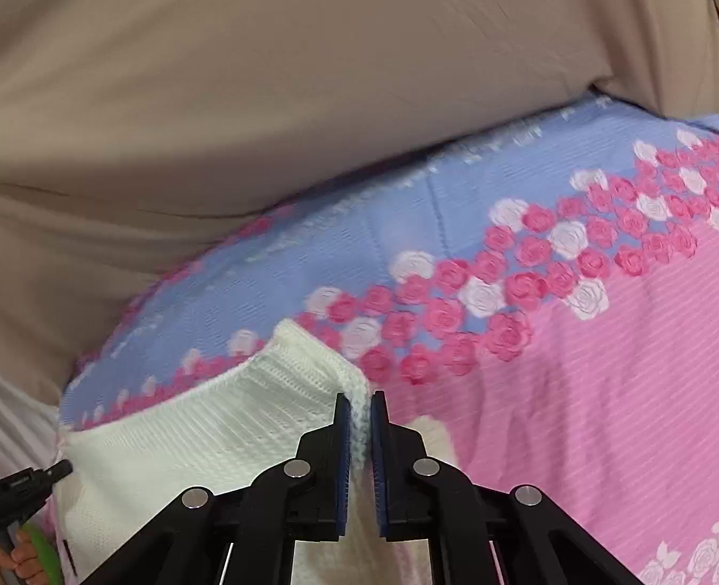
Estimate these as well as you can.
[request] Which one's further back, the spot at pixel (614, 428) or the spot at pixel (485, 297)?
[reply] spot at pixel (485, 297)
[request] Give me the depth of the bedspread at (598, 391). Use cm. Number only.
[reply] 16.1
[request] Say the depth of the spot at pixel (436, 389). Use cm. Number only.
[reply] 21.7
